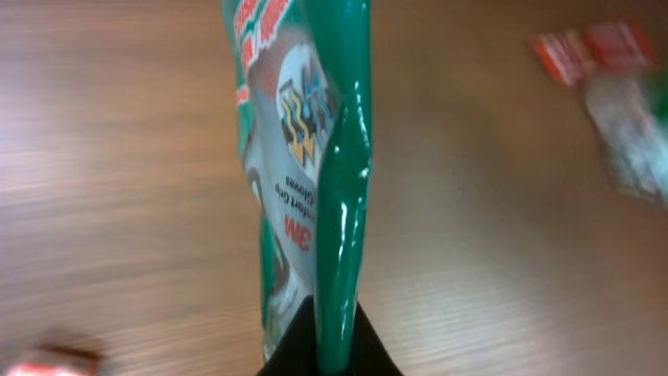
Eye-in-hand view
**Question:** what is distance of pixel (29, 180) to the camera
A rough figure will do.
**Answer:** 278 millimetres.

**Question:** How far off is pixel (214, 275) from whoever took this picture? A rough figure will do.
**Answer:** 320 millimetres.

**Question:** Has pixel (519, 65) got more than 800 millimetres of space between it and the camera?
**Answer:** No.

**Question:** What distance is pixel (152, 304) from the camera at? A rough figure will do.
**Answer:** 308 millimetres.

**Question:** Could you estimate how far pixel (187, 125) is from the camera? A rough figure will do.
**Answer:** 305 millimetres.

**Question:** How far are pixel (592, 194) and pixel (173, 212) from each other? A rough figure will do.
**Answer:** 491 millimetres.

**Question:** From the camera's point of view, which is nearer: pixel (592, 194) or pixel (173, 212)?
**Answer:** Pixel (173, 212).

